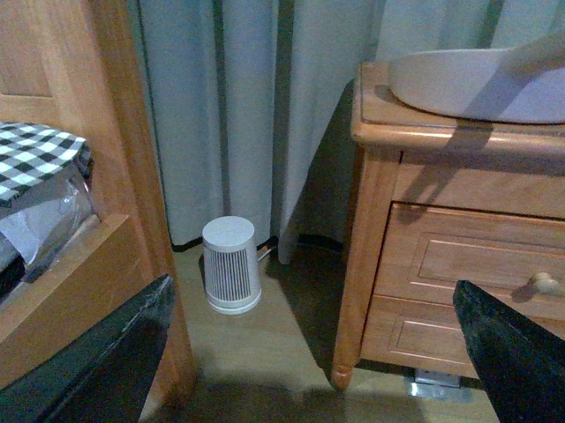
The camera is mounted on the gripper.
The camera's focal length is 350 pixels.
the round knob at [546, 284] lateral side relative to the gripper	right
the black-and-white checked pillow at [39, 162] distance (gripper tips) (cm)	28.6
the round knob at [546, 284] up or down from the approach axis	down
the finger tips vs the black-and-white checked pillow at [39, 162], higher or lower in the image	lower
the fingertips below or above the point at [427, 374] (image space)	above
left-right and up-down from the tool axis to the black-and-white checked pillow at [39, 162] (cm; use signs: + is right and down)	(-20.8, 3.6)
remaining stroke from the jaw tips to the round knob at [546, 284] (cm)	23.9
